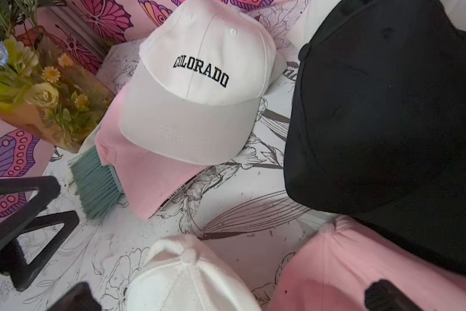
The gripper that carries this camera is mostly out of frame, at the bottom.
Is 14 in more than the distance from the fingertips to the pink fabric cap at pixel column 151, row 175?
Yes
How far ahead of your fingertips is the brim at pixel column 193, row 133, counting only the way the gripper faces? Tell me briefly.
9.8 in along the approach axis.
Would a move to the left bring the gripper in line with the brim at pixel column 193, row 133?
Yes
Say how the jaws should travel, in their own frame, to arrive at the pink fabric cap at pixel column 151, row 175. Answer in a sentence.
Go 4.1 in to the left, 4.6 in down and 9.6 in forward.
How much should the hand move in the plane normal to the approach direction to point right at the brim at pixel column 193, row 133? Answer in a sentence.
In the gripper frame, pointing the fingers straight at the brim at pixel column 193, row 133 calls for a shift of 1.9 in to the left and 2.5 in down.
